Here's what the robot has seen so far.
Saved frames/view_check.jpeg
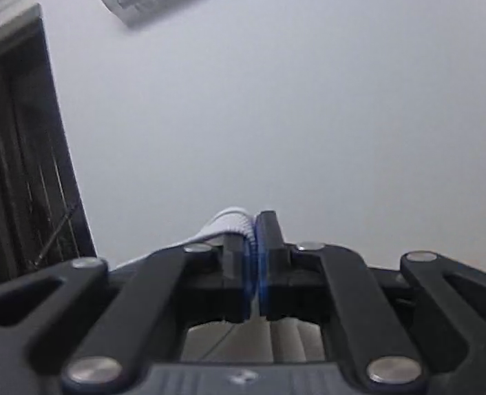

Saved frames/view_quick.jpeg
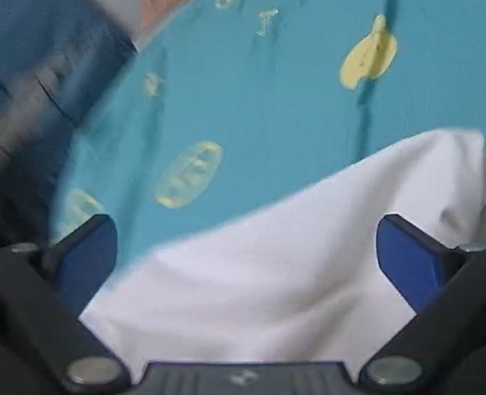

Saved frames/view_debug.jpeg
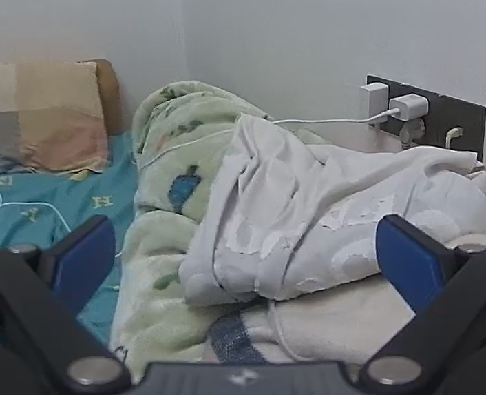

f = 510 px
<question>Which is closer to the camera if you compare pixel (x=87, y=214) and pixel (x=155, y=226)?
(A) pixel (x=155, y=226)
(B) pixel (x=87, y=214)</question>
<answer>A</answer>
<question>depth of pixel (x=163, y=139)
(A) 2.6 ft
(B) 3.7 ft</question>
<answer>A</answer>
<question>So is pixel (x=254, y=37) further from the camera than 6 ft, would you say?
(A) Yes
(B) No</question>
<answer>B</answer>
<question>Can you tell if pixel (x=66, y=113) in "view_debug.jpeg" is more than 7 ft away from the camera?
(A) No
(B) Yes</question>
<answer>A</answer>
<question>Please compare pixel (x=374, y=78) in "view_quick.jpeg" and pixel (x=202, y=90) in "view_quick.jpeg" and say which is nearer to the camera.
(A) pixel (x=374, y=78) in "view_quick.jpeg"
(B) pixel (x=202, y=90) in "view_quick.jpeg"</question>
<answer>A</answer>
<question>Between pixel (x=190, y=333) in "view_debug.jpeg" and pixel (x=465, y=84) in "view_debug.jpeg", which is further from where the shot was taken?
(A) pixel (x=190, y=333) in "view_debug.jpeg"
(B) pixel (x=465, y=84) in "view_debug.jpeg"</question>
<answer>B</answer>
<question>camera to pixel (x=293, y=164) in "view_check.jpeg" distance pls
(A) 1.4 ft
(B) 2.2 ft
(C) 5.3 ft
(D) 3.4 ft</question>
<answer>C</answer>
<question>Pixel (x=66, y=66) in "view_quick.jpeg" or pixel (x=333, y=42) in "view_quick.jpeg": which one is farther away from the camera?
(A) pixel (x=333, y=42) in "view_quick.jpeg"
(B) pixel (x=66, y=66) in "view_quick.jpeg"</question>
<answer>B</answer>
